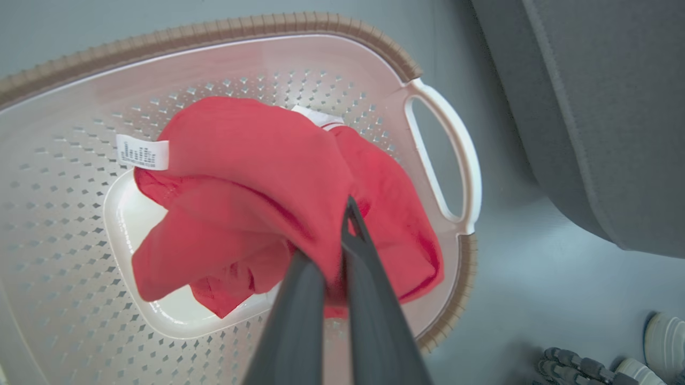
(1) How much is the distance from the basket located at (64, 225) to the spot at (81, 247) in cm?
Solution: 2.3
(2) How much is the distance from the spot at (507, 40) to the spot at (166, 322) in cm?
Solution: 47.8
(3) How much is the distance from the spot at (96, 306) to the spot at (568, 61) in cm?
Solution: 46.8
